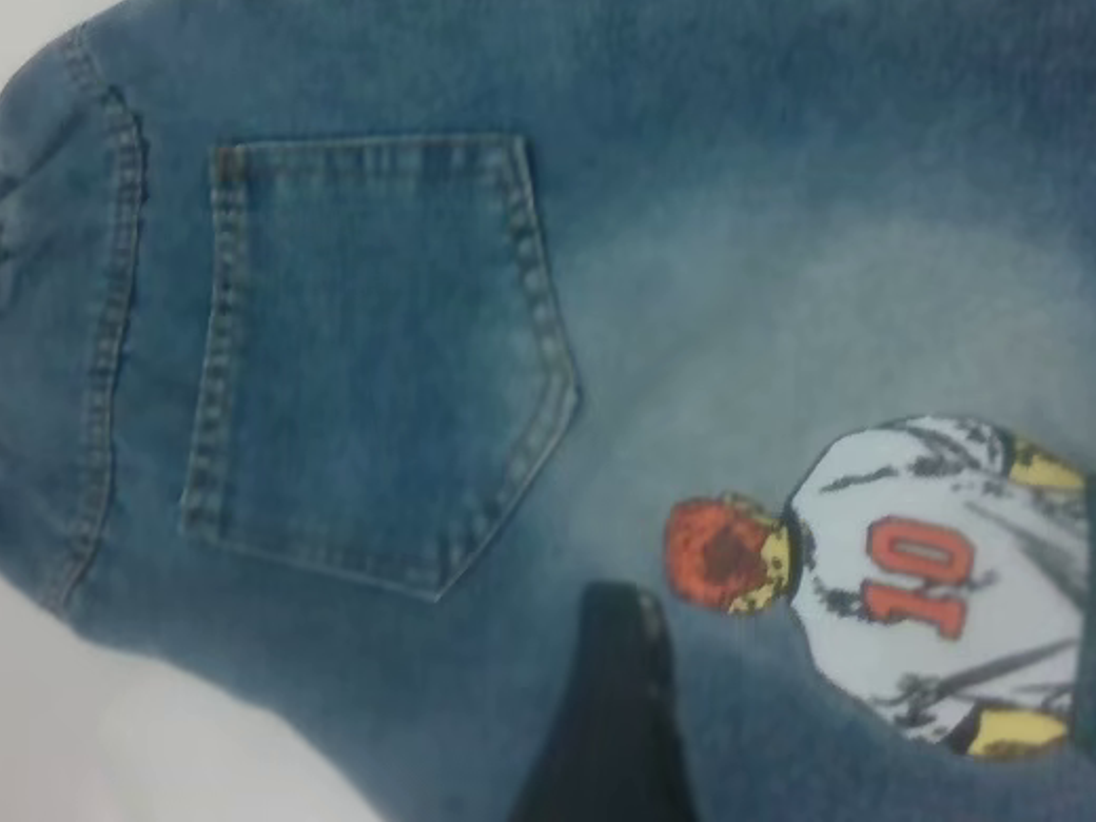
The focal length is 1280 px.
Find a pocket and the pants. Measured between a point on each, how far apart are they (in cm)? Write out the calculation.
Pocket: at (376, 359), depth ≈ 35.6 cm
Pants: at (673, 232), depth ≈ 30.4 cm
Difference in the image plane ≈ 8.1 cm
Depth difference = 35.6 - 30.4 = 5.2 cm
Total distance = √(difference in the image plane² + depth difference²) = √(8.1² + 5.2²) = 9.6 cm
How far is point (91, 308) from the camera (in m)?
0.425
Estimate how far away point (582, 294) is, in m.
0.318
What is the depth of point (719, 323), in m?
0.295
